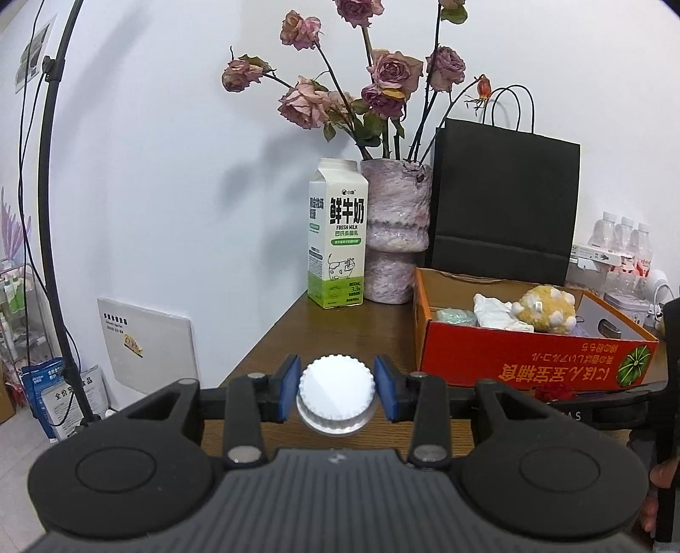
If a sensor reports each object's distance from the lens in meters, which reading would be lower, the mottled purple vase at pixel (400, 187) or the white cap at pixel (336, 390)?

The white cap.

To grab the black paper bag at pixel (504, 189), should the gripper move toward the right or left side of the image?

Right.

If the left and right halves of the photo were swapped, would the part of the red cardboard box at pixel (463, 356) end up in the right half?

No.

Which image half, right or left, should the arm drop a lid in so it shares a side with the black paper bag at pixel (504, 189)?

Right.

